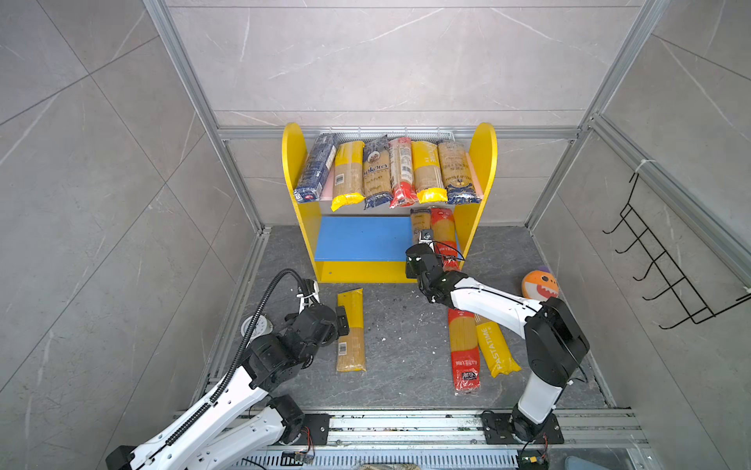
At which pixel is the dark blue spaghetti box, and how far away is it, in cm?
(315, 162), 75.1 cm
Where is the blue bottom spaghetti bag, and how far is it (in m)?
(460, 187), 0.701 m
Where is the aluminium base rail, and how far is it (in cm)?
(441, 434), 74.3 cm
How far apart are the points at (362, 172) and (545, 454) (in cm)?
86.1
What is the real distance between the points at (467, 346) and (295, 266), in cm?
67.7
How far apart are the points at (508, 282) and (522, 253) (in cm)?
17.4
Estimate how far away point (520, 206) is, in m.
1.206
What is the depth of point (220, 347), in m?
0.946
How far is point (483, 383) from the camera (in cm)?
81.8
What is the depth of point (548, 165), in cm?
104.6
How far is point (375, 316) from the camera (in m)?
0.964
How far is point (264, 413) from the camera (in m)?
0.628
